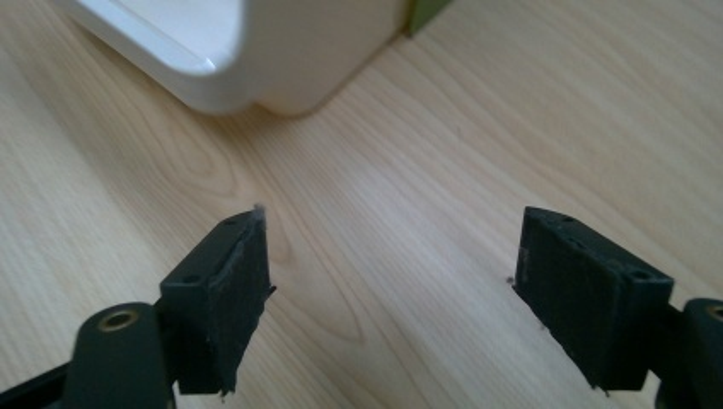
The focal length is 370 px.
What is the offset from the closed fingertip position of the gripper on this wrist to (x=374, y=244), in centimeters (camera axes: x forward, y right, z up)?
(3.9, -0.3, -1.0)

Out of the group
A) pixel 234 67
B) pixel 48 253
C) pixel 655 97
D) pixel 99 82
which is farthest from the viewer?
pixel 655 97

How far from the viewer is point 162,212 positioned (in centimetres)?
14.4

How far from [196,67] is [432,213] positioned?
0.105m

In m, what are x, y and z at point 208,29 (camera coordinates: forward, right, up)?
(0.191, -0.079, 0.090)

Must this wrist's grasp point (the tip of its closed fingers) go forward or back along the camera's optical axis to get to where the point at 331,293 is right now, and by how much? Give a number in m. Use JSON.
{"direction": "forward", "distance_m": 0.028}

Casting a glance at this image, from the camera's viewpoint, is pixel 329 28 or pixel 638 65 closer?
pixel 329 28

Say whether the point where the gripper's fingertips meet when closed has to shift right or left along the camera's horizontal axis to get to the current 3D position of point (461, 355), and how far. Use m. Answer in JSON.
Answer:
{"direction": "right", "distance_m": 0.028}

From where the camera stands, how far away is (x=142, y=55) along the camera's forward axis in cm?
11.4

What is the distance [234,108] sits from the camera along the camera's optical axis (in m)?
0.121

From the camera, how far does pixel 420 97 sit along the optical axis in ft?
0.626

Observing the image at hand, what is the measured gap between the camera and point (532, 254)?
0.092m

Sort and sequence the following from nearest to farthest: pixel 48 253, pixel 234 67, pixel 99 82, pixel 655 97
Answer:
pixel 234 67 < pixel 48 253 < pixel 99 82 < pixel 655 97

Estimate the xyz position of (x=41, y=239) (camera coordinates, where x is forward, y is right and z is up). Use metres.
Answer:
(0.134, -0.116, -0.013)

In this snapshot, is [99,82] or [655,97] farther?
[655,97]

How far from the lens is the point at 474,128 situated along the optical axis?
0.187m

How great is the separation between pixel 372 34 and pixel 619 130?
0.473 feet

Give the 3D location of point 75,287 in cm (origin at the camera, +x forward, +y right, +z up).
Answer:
(12.8, -9.9, -2.9)

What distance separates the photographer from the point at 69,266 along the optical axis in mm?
131

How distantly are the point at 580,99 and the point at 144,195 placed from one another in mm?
226

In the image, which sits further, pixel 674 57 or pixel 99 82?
pixel 674 57

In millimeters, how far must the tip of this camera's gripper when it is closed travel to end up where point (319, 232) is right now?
46

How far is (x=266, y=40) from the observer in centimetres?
11.1

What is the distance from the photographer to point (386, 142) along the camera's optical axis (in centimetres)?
17.5

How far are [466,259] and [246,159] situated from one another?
0.103 m

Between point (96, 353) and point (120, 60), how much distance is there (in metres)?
0.168

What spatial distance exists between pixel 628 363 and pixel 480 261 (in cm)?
8.6
